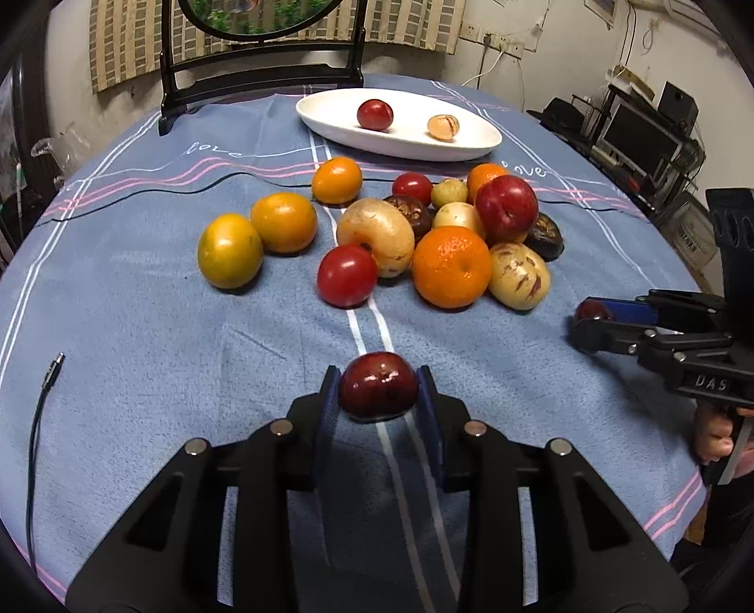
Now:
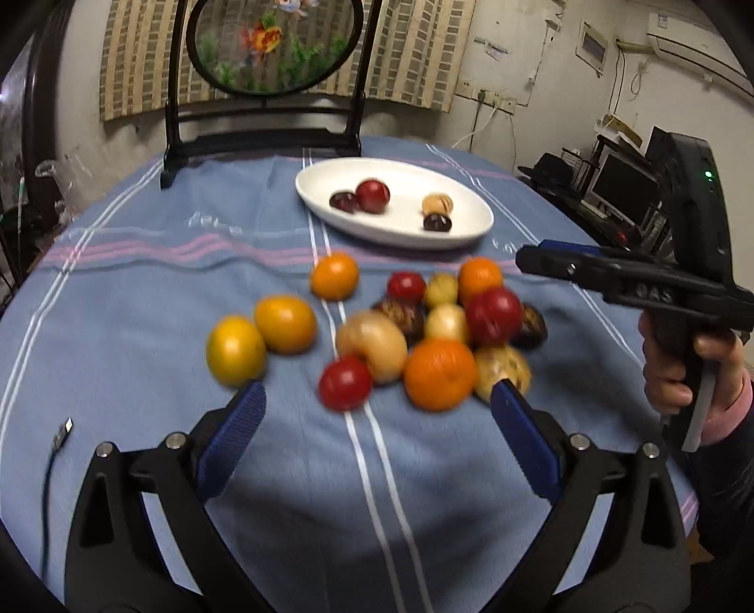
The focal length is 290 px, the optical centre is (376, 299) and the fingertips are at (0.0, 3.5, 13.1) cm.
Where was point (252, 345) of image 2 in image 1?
[245, 238]
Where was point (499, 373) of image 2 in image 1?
[517, 269]
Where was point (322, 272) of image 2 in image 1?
[322, 174]
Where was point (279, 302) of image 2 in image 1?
[276, 198]
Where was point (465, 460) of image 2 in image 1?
[484, 362]
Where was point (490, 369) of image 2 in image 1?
[506, 264]
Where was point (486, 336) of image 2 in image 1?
[499, 226]
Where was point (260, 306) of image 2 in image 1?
[257, 205]
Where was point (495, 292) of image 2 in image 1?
[507, 180]
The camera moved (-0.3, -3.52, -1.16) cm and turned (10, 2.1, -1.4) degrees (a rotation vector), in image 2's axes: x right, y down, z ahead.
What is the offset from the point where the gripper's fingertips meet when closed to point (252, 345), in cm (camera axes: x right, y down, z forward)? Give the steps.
Same point in image 1: (245, 238)
Lens distortion: too large to triangulate
Depth by eye ≈ 14.9 cm
Right of the camera ≈ -6.9 cm
Down from the camera ≈ 2.6 cm
From the fingertips = (right, down, depth) − fingertips = (-6.9, 2.6, 14.9) − (0.0, 3.5, 13.1) = (-6.9, -0.9, 1.8) cm
Between the fingers? no
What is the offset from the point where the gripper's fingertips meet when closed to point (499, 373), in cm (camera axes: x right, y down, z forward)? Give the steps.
Same point in image 1: (517, 269)
Lens distortion: too large to triangulate
Depth by eye ≈ 16.2 cm
Right of the camera ≈ 7.5 cm
Down from the camera ≈ 4.5 cm
From the fingertips = (right, down, depth) − fingertips = (7.5, 4.5, 16.2) − (0.0, 3.5, 13.1) = (7.5, 1.0, 3.1) cm
Between the fingers? no
